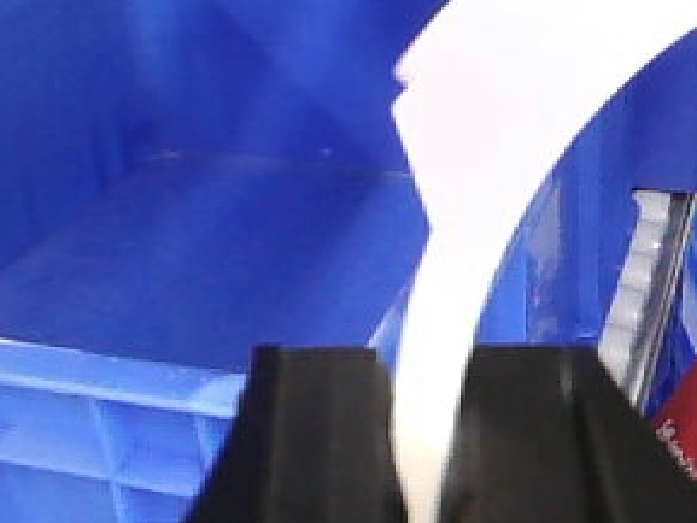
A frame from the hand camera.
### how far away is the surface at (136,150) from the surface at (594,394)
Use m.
0.649 meters.

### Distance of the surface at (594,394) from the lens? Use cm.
10.6 centimeters.

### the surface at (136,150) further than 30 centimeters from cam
Yes.

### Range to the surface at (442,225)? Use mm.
112 millimeters.

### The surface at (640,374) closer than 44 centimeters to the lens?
No.

